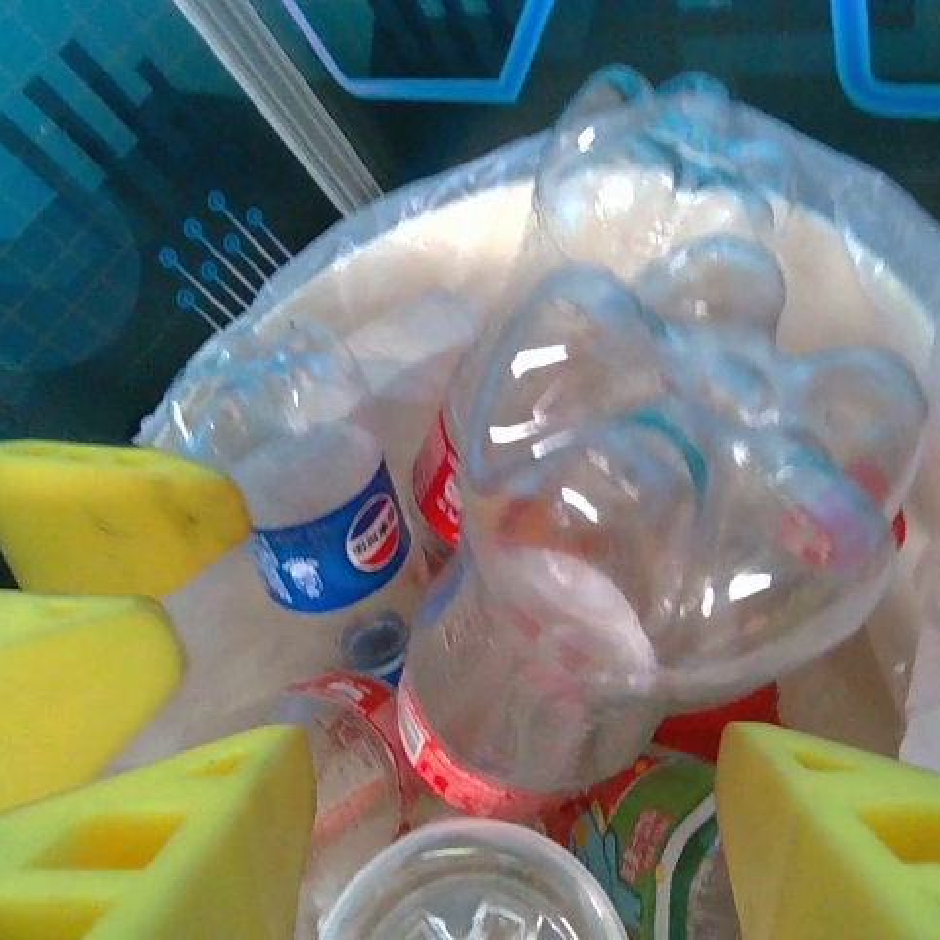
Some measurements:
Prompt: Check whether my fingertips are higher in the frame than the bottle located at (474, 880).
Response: Yes.

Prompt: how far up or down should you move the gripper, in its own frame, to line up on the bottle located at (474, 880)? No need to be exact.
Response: Shift 0.07 m down.

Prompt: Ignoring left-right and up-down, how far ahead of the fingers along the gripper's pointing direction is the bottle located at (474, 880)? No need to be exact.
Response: 0.04 m ahead.

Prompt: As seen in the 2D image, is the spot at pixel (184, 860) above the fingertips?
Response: No.

